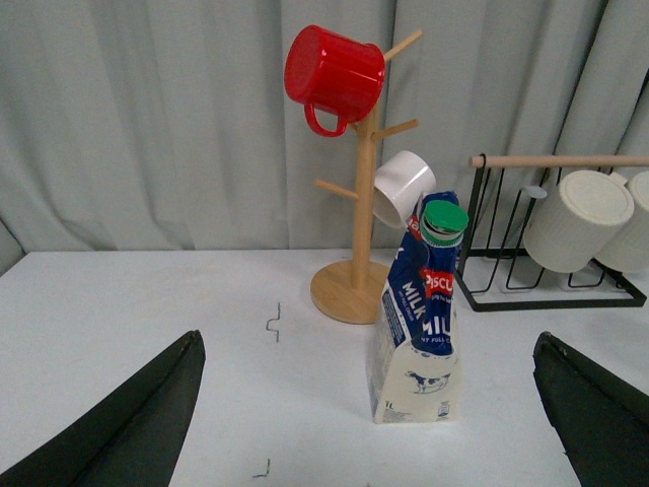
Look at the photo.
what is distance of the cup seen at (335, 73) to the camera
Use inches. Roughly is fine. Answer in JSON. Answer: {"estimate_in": 13}
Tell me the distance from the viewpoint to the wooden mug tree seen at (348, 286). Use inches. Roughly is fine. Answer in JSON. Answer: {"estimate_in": 20}
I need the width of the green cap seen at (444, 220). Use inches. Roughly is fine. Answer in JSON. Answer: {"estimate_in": 1}
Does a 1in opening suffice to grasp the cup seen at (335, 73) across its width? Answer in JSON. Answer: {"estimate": false}
